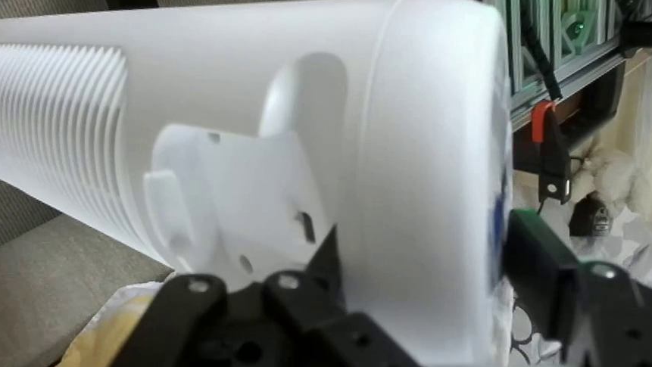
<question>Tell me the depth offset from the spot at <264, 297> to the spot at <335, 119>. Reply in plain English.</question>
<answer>In this image, the spot at <335, 119> is behind the spot at <264, 297> by roughly 0.021 metres.</answer>
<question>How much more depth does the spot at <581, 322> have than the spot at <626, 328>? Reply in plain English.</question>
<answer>The depth gap between the spot at <626, 328> and the farther spot at <581, 322> is 0.021 metres.</answer>
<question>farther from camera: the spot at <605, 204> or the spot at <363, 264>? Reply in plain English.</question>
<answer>Given the spot at <605, 204> and the spot at <363, 264>, the farther one from the lens is the spot at <605, 204>.</answer>
